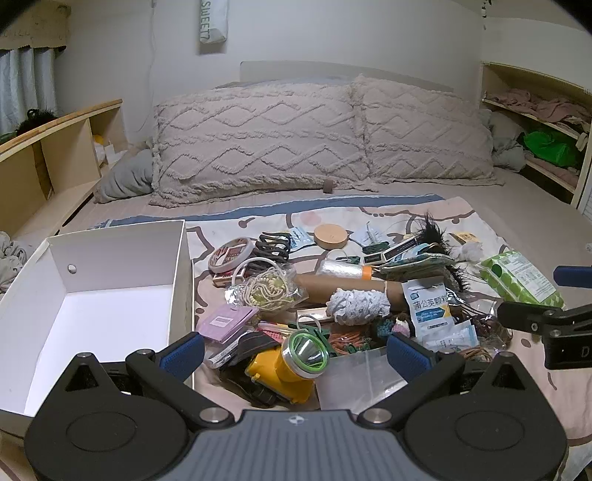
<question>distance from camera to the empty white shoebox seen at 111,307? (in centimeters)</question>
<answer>37.2 centimeters.</answer>
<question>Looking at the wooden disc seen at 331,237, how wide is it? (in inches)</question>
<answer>2.7 inches.</answer>
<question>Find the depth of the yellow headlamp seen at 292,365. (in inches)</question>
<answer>9.6 inches.</answer>
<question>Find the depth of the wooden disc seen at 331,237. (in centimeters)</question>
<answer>53.1 centimeters.</answer>
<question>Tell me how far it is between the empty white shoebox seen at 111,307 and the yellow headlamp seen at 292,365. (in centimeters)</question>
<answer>32.1 centimeters.</answer>
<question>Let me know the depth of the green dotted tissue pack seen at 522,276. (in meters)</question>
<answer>0.374 meters.</answer>
